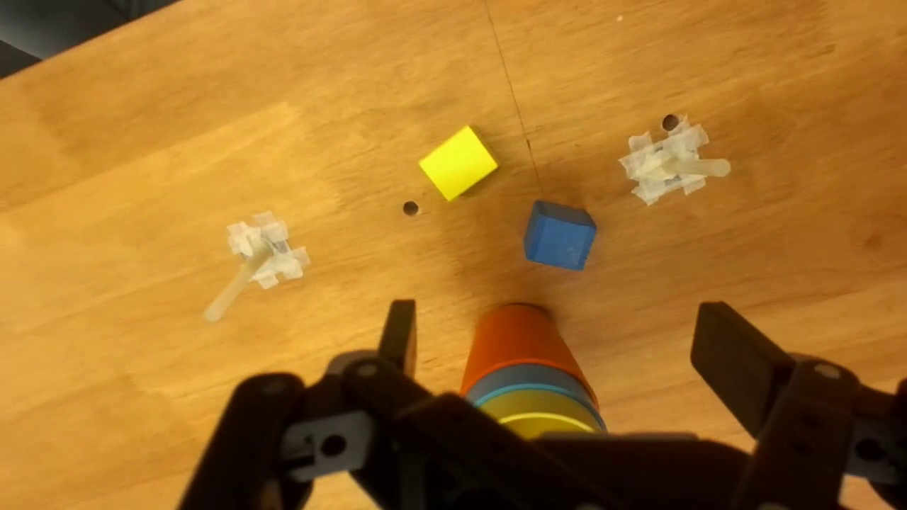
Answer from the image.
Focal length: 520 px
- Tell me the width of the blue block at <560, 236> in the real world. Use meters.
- 0.038 metres.
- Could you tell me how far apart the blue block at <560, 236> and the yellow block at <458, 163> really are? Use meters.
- 0.072 metres.
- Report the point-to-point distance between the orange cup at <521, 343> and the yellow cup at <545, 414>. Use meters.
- 0.066 metres.
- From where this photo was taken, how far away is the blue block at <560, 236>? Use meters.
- 0.297 metres.
